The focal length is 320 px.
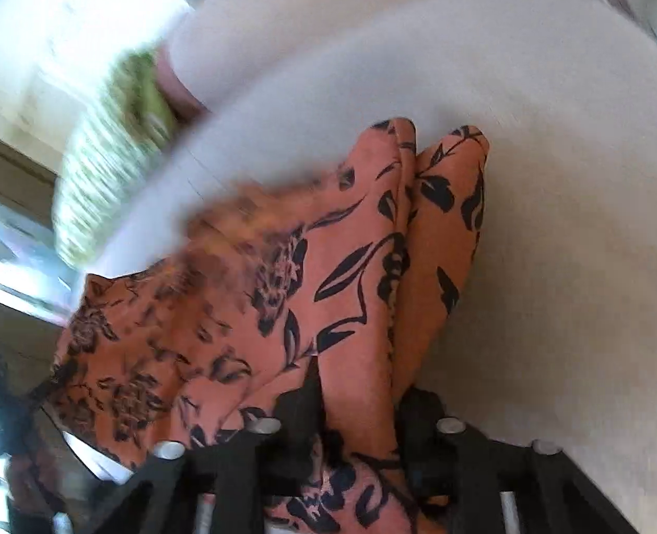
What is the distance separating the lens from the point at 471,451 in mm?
61

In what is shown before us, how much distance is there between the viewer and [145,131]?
545 millimetres

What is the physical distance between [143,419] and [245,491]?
0.954 feet

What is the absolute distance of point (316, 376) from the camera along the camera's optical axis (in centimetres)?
10.1

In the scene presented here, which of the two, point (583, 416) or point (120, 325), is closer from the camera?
point (583, 416)

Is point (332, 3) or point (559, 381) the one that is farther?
point (332, 3)

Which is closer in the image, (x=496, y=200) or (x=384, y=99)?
(x=496, y=200)

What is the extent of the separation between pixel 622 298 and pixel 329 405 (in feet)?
0.562

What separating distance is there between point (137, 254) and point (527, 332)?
1.800 ft

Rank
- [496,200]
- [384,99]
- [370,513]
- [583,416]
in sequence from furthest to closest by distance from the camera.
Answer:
1. [384,99]
2. [496,200]
3. [583,416]
4. [370,513]

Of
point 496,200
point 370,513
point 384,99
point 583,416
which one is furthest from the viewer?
point 384,99

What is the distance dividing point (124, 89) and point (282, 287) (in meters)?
0.639

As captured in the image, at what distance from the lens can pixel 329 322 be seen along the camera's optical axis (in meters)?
0.106

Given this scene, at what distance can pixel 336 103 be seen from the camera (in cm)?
32.3

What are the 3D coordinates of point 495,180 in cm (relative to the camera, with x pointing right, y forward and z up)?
(11.5, 19.8, 6.1)

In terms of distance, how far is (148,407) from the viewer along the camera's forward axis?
0.266 meters

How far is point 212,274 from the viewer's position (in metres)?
0.294

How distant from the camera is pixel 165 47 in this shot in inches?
18.96

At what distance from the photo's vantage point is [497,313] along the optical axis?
0.170 m

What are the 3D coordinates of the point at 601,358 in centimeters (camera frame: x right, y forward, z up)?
(14.7, 12.3, -4.9)

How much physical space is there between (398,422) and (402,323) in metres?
0.033

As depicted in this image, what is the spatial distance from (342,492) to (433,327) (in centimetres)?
6.2

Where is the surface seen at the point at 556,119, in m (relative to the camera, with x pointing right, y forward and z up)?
(0.172, 0.182, 0.115)
